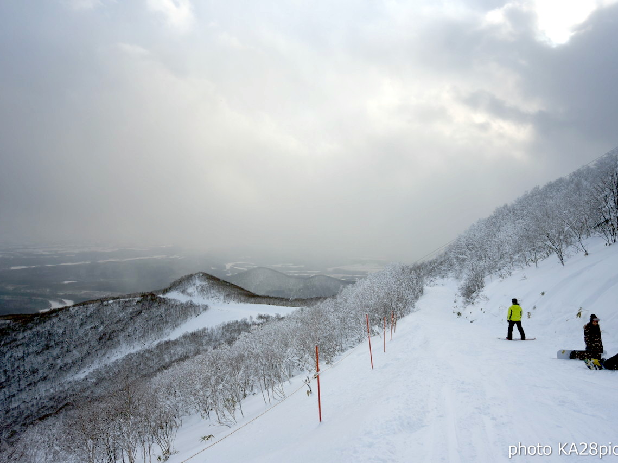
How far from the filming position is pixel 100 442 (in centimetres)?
2501

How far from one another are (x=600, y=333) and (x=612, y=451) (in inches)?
289

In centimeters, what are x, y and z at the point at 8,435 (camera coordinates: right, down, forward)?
(-8166, 5589, 7345)

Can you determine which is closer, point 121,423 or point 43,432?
point 121,423

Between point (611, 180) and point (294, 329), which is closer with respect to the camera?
point (611, 180)

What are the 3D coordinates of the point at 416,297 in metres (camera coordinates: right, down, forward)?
(19.37, 11.91, 45.36)

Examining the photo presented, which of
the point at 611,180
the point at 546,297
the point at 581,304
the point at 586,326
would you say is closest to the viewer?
the point at 586,326

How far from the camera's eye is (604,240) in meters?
19.7

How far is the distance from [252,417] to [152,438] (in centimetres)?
1645

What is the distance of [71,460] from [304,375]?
27.3 metres

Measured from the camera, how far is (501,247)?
43.6 m

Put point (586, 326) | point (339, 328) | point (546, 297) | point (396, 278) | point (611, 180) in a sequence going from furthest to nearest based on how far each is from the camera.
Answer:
point (396, 278)
point (339, 328)
point (611, 180)
point (546, 297)
point (586, 326)

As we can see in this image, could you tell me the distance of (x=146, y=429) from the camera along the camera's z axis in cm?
2556

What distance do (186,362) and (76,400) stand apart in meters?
59.5

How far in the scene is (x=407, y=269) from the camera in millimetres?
56627

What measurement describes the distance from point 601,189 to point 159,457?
141ft

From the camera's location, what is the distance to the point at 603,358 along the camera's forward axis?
7965 mm

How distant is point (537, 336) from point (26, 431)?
3709 inches

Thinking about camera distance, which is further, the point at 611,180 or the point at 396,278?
the point at 396,278

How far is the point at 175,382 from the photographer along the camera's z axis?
134 ft

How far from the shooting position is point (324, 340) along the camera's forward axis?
3606cm

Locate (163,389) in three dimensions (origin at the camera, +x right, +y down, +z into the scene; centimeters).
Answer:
(-2209, 2432, 4043)

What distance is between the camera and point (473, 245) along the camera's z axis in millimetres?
64747
